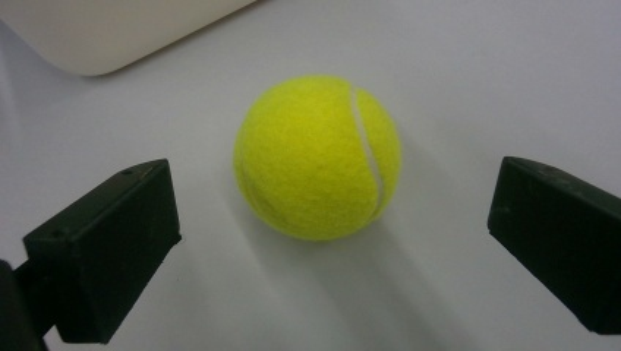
### What's the depth of point (195, 142) in this frame (centimeters)? Roughly is fine. Digits only.
18

### Locate the bin and estimate the distance from the camera (centimeters). It may not be in the frame, in which case answer 'can't see it'.
(110, 32), 18 cm

### Is point (577, 173) at a shallower depth than the tennis ball? Reply YES or NO. It may not be in the frame, in which case answer 'can't see it'.
NO

